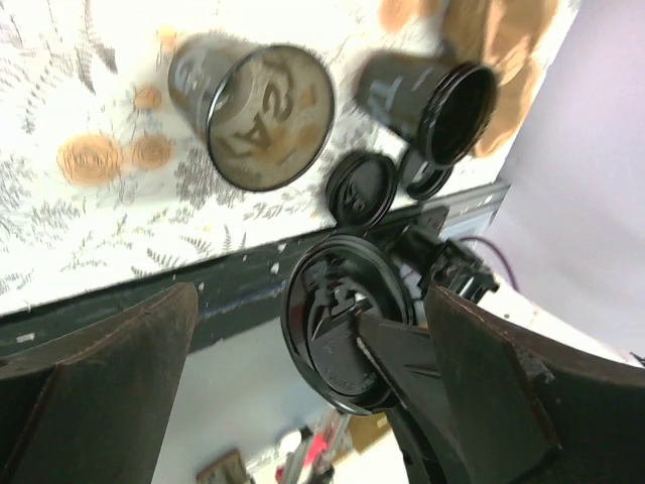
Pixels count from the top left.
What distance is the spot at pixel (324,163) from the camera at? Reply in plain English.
The camera sees the spot at pixel (324,163) at a depth of 16.1 inches.
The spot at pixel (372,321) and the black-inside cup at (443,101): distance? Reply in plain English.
The distance separating the spot at pixel (372,321) and the black-inside cup at (443,101) is roughly 7.2 inches.
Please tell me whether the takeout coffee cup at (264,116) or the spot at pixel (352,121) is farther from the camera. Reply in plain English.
Seen from the camera, of the takeout coffee cup at (264,116) and the spot at pixel (352,121) the further one is the spot at pixel (352,121).
